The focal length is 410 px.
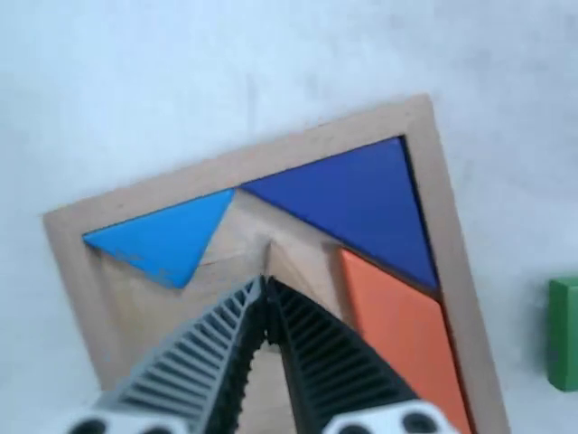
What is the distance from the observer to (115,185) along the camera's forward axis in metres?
0.13

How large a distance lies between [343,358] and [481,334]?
2.11 inches

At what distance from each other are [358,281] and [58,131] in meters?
0.10

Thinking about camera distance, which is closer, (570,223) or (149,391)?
(149,391)

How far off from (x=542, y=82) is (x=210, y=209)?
0.346ft

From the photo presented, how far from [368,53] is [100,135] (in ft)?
0.28

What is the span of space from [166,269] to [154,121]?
0.04m

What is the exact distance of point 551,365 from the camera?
0.13m

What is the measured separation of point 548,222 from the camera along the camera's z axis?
12.6cm

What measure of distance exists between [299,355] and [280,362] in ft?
0.13

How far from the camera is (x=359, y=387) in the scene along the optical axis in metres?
0.09

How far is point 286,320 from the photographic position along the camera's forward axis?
0.344ft

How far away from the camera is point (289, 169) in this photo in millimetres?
118

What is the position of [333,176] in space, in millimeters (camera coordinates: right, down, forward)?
(13, -12, 118)

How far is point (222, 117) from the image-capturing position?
12.5cm

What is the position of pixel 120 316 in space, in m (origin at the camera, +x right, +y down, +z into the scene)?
(-0.052, 0.030, 0.125)

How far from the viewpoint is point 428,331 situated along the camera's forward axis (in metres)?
0.12

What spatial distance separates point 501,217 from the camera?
0.13 m

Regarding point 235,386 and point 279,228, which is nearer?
point 235,386

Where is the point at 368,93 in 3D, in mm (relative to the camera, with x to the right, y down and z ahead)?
(24, -38, 124)

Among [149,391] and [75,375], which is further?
[75,375]
